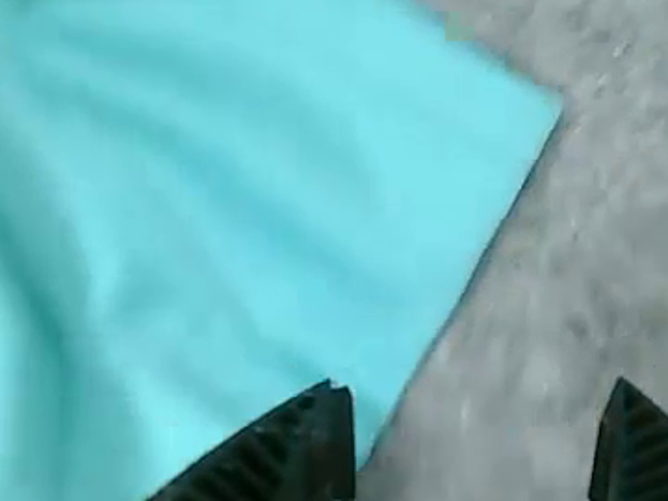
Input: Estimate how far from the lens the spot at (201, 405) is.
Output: ~0.214 metres.
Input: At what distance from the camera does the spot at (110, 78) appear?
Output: ~0.195 metres.
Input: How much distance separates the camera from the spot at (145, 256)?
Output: ~0.204 metres.
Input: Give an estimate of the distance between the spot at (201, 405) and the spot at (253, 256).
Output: ~0.041 metres.
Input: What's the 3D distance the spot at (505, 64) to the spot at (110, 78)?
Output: ~0.088 metres.
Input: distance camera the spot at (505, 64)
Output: ~0.191 metres.
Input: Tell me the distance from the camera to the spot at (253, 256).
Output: ~0.203 metres.
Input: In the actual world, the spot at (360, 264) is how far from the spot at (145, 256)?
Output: ~0.051 metres.
